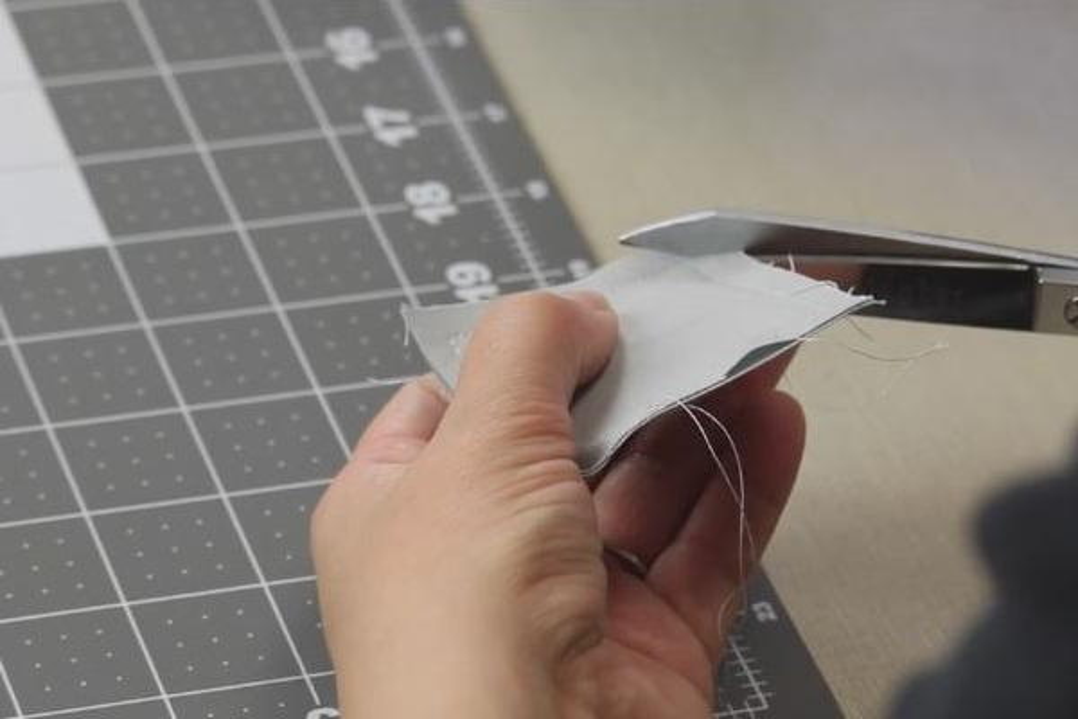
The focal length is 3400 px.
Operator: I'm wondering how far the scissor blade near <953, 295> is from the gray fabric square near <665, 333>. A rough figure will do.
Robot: 58 mm
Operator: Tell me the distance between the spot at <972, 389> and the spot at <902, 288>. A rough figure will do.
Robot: 92 mm
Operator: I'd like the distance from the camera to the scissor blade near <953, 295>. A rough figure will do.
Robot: 656 mm
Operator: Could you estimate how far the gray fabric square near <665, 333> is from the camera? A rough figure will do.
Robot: 641 mm
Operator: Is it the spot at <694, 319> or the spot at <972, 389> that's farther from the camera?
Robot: the spot at <972, 389>
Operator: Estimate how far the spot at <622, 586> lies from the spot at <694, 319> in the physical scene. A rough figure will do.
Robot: 56 mm
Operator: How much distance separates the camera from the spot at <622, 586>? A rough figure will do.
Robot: 658 mm
